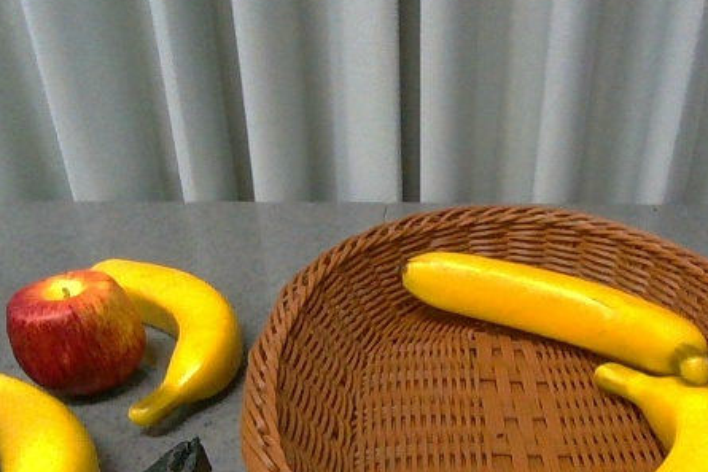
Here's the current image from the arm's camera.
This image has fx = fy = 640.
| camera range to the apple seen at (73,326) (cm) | 34 |
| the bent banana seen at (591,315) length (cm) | 18 |
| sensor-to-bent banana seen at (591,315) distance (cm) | 36 |
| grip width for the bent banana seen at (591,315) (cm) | 4 |
